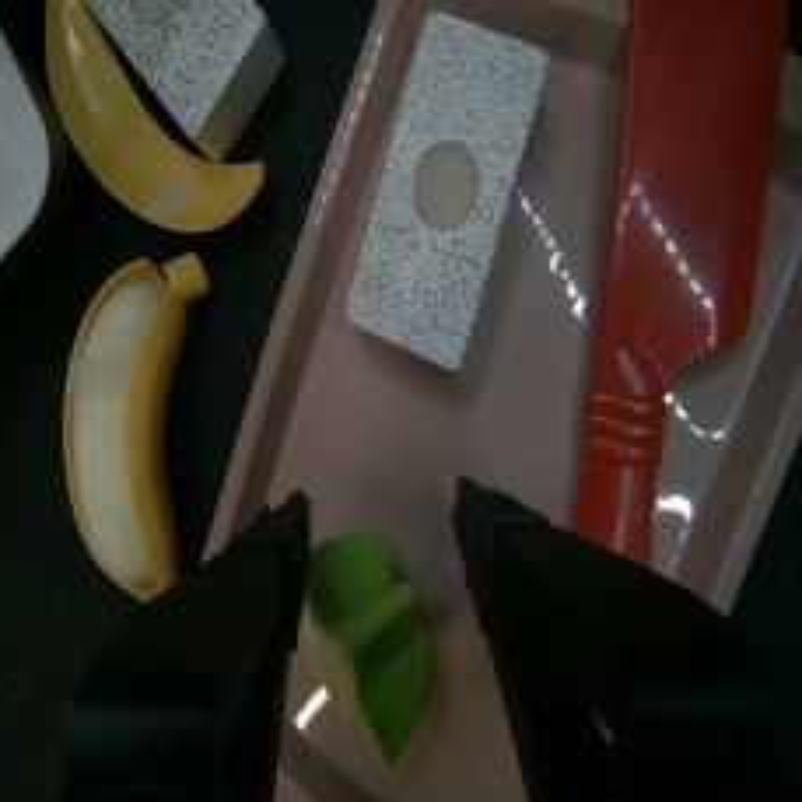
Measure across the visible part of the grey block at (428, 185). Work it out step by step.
True size: about 3.6 cm
Endpoints: (383, 173), (505, 207)
Apparent size = sqrt((505 - 383)^2 + (207 - 173)^2) = 127 px
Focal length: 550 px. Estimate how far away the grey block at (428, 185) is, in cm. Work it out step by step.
Depth = focal length * true size / apparent size = 550 * 3.6 / 127 = 15.6 cm
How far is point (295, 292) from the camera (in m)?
0.176
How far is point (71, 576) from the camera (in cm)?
21.2
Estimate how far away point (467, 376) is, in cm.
17.7
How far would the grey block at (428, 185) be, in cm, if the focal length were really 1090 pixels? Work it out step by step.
Depth = focal length * true size / apparent size = 1090 * 3.6 / 127 = 30.9 cm
